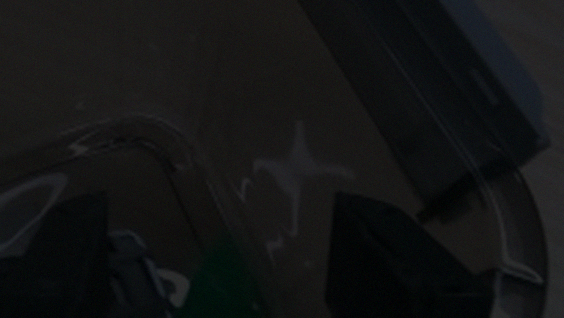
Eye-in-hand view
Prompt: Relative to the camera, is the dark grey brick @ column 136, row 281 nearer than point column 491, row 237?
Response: no

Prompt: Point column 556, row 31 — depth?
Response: 33.1 cm

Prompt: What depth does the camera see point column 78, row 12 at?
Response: 22.5 cm

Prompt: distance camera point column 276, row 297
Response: 23.6 cm

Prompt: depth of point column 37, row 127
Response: 24.7 cm

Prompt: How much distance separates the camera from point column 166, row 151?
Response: 25.3 cm

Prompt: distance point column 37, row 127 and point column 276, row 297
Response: 12.5 cm

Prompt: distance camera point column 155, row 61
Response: 24.9 cm

